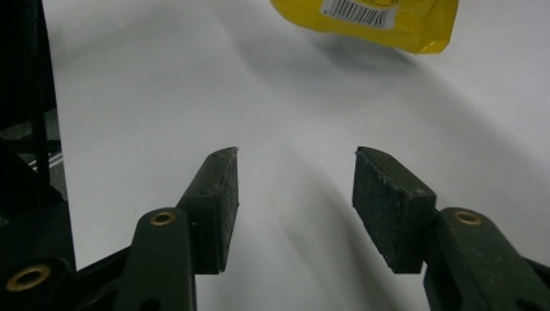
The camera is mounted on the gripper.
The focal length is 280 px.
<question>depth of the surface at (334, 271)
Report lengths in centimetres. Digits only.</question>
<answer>11.3</answer>
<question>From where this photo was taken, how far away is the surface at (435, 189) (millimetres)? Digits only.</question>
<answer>121</answer>
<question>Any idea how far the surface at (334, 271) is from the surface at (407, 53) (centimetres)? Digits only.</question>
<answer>13.0</answer>
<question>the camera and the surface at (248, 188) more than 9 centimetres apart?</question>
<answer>yes</answer>
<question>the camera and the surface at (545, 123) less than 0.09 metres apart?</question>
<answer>no</answer>
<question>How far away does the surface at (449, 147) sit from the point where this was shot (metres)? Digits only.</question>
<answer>0.130</answer>
